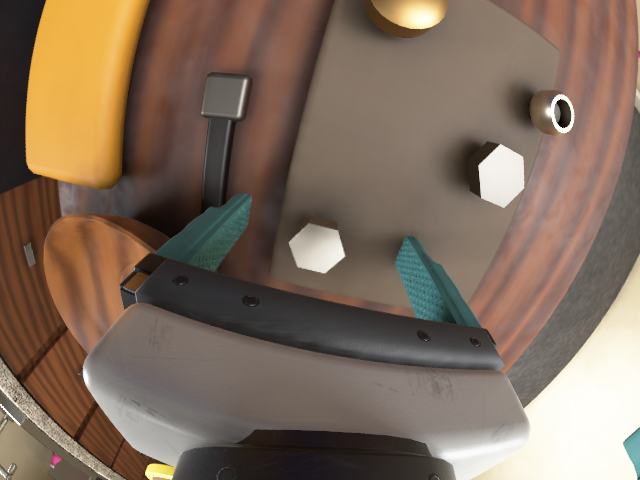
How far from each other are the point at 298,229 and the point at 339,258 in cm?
3.2

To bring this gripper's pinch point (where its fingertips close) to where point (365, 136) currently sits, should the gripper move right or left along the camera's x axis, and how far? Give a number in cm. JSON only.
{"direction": "right", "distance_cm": 2.4}

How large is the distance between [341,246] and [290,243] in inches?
1.24

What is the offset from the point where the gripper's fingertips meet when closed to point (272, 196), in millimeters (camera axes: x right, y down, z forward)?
(-41, -27, 17)

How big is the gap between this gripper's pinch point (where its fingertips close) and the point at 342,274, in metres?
0.038

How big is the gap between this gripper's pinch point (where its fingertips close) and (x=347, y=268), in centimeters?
3.4

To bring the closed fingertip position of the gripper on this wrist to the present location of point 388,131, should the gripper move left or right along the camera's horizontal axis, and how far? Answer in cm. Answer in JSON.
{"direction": "right", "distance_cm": 3.8}

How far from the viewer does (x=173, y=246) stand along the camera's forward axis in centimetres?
9.7

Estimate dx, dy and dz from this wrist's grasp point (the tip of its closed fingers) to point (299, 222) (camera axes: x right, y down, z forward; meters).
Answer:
(-0.019, -0.005, -0.002)

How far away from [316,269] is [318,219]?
0.105 ft

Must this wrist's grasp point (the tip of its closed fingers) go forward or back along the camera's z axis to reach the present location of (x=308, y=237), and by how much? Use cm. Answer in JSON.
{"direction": "back", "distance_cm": 2.4}

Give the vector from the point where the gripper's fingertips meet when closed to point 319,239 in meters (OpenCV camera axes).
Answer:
(-0.005, 0.006, -0.023)

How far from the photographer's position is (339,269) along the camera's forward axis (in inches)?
7.82

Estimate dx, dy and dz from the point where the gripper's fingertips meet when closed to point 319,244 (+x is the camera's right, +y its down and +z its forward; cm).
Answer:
(-0.5, 0.9, -2.2)

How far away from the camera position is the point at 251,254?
8.86 inches

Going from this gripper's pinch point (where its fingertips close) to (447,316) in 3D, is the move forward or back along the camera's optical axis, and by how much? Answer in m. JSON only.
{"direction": "back", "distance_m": 0.077}

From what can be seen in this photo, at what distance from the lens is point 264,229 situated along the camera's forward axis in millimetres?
214

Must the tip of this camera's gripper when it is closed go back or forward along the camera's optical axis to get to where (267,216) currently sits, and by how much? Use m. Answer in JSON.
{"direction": "forward", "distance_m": 0.024}

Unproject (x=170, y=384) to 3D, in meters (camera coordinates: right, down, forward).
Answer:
(-0.027, 0.026, 0.038)

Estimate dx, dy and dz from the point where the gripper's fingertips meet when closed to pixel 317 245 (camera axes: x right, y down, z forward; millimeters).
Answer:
(-6, 10, -22)
